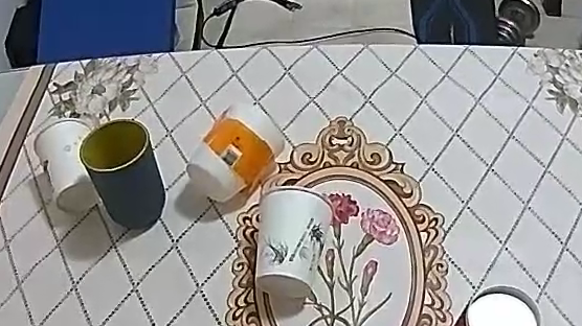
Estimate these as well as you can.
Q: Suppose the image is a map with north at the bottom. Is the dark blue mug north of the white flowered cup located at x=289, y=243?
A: No
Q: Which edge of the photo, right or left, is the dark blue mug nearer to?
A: Left
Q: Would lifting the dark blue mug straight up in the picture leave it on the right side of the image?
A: No
